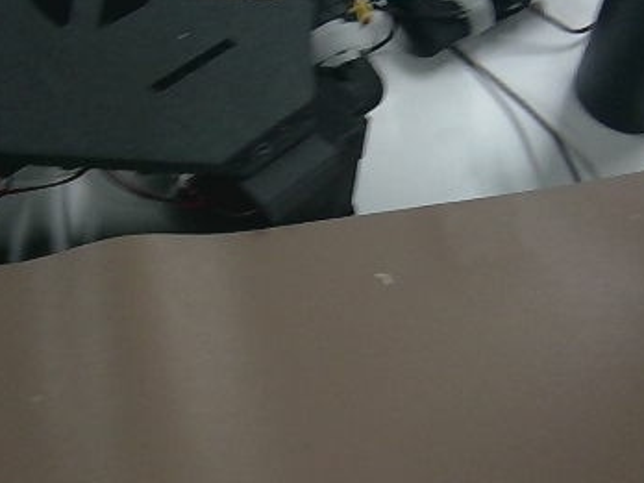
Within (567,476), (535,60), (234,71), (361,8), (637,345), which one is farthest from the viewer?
(535,60)

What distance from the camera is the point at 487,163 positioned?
1.834ft

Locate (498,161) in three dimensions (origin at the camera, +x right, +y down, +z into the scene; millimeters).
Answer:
(114, -51, 560)

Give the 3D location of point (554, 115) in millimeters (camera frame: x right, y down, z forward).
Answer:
(153, -83, 576)

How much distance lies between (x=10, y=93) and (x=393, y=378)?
0.232m

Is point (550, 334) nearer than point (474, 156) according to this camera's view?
Yes

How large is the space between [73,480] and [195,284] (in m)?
0.101

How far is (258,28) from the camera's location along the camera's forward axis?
45.4cm

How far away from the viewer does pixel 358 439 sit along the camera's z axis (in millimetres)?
370

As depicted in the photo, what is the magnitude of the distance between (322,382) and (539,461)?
0.097m

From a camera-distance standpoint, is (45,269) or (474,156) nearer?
(45,269)

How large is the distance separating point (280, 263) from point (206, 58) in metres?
0.117

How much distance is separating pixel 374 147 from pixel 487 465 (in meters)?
0.256

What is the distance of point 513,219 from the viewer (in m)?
0.419

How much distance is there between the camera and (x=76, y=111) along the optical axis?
0.416 metres

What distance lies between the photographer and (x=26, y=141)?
40.5 centimetres

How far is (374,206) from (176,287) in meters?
0.182

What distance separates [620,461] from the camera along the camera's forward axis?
36.6cm

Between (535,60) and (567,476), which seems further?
(535,60)

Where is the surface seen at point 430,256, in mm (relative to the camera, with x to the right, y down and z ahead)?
(51, 7, 410)

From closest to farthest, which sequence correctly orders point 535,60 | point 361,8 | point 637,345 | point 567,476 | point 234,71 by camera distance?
point 567,476
point 637,345
point 234,71
point 361,8
point 535,60

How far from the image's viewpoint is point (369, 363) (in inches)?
15.19

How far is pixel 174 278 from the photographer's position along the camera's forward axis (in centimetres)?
40.0
